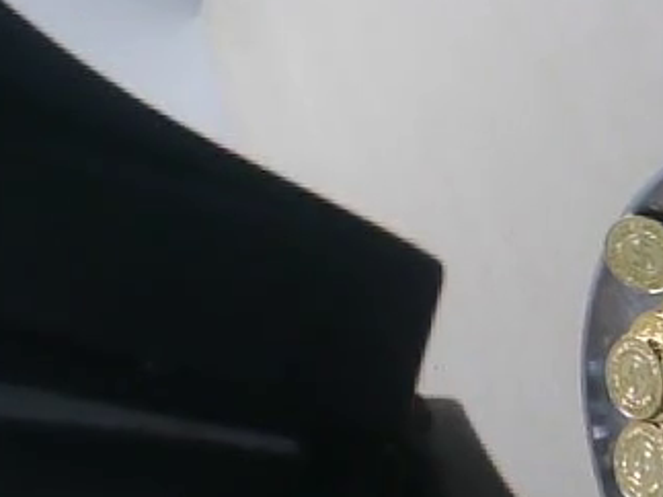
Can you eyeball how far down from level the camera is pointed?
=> ~22°
